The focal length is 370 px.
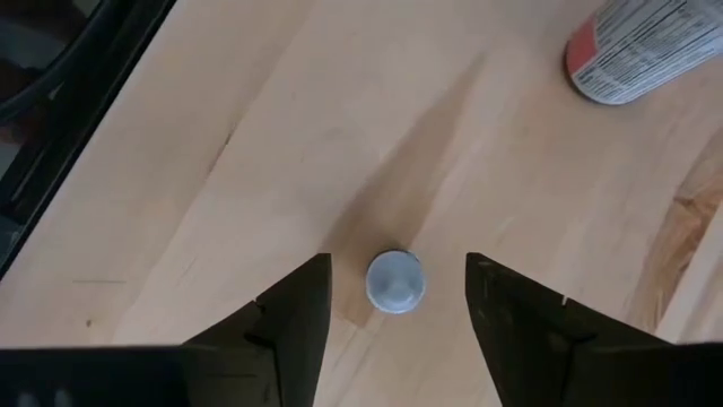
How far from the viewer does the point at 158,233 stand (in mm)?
147

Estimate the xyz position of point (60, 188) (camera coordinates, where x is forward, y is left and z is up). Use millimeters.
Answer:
(148, 125, 7)

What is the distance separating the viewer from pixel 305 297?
76 millimetres

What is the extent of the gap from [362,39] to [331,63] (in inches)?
0.64

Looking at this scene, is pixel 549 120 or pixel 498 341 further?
pixel 549 120

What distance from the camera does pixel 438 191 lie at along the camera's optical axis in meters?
0.141

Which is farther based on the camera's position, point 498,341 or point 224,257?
point 224,257

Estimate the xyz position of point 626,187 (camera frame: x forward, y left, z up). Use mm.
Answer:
(140, -100, 7)

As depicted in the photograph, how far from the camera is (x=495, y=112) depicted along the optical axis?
0.471ft

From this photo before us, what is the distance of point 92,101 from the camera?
0.148m

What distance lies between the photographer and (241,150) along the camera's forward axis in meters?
0.149

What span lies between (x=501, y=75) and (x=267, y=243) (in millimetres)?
114

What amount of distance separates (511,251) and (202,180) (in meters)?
0.125

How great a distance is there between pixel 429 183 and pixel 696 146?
0.105 meters

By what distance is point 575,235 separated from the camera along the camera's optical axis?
13.9cm

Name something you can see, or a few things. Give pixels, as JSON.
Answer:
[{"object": "upright food coloring bottle", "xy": [395, 280]}]

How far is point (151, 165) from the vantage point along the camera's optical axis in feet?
0.491

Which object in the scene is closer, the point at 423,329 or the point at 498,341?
the point at 498,341
